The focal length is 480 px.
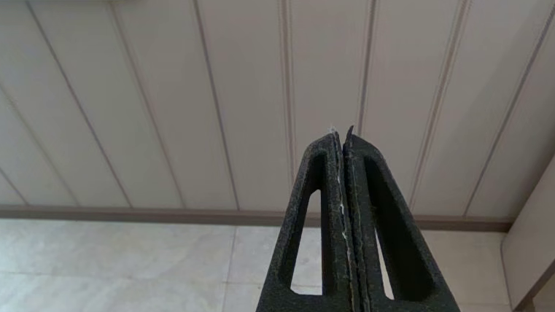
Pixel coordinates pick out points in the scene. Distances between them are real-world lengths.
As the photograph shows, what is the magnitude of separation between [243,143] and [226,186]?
16.0 centimetres

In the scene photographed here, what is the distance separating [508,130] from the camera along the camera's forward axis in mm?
786

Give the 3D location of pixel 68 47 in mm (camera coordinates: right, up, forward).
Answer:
(-304, 156, 685)

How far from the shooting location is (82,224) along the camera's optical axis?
112.6 centimetres

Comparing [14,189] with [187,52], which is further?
[14,189]

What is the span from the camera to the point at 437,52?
2.174 ft

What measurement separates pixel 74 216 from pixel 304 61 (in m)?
0.731

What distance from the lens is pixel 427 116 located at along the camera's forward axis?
77.1 centimetres

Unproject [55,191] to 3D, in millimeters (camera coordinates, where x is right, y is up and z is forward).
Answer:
(-495, -81, 1041)

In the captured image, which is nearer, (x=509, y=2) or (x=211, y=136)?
(x=509, y=2)

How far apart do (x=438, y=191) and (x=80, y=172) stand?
29.24 inches

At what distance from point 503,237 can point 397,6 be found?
679 millimetres

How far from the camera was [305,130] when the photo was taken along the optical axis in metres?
0.827

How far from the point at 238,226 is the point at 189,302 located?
203 mm

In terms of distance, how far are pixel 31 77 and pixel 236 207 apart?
1.619 ft

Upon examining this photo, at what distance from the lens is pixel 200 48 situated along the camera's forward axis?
680mm

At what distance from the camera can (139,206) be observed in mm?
1084

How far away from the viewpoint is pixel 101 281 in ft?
3.403

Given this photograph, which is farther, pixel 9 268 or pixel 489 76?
pixel 9 268

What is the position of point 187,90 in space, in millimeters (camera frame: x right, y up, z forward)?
(-147, 103, 754)

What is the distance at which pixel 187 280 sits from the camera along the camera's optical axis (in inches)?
40.47
